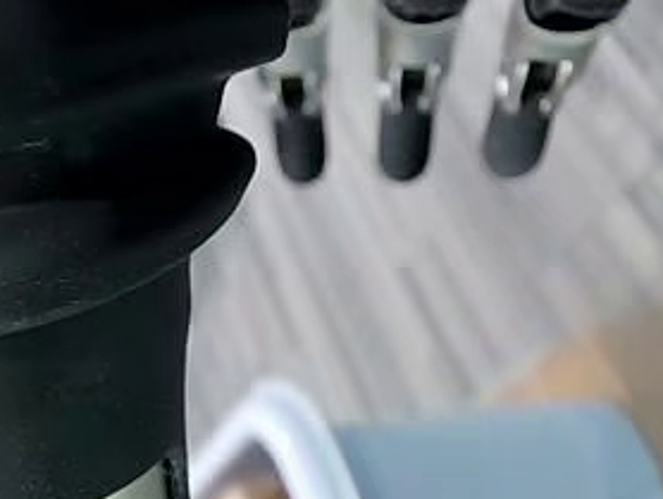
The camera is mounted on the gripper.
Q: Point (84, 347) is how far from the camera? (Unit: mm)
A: 69 millimetres, roughly.
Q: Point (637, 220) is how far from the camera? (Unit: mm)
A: 624 millimetres, roughly.
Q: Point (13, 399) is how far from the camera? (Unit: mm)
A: 66 millimetres, roughly.
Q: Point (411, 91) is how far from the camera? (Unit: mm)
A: 166 millimetres, roughly.
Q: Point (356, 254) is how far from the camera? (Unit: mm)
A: 950 millimetres, roughly.
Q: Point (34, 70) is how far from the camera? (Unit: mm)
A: 50 millimetres, roughly.
